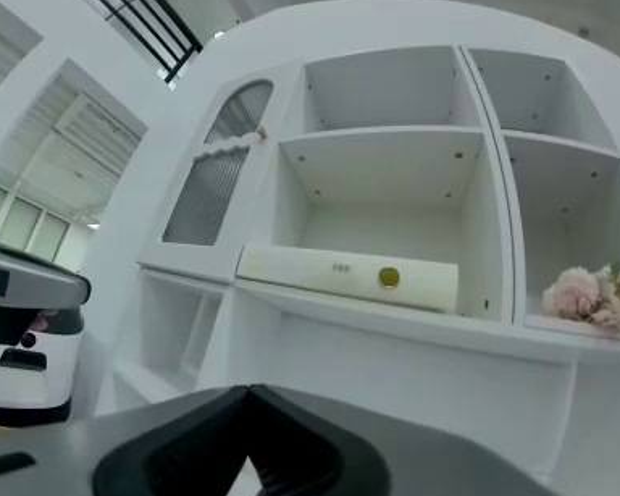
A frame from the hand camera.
Input: In terms of depth, which comes first from the camera: point <181, 246> or point <129, 264>?
Output: point <181, 246>
Input: I need to know: is point <251, 333> over 30 cm from the camera?
Output: yes
Input: How far from the camera would you say point <401, 278> is, in cm?
Output: 31.4
Input: depth of point <81, 380>
Answer in cm.
Output: 66.6
Input: Is point <439, 104> less than 30 cm away from where the picture was taken?
Output: no
Input: Depth of point <213, 225> from the viewer, in cm?
Output: 44.6
Input: In three-dimensional space, how far apart are point <129, 264> and point <439, 104>, in cm?
Output: 125.5
Input: How much is the distance from point <81, 380> to point <401, 278>, in cm?
Output: 125.9
